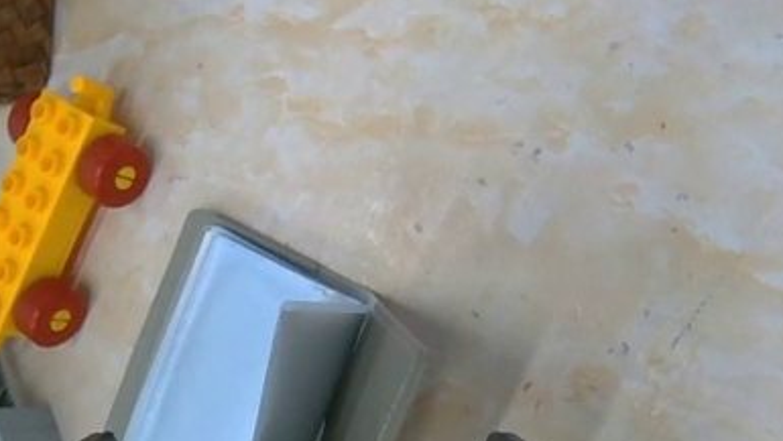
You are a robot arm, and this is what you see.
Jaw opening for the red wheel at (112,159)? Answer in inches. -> 1.1 inches.
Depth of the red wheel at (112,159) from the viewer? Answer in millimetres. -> 338 millimetres.
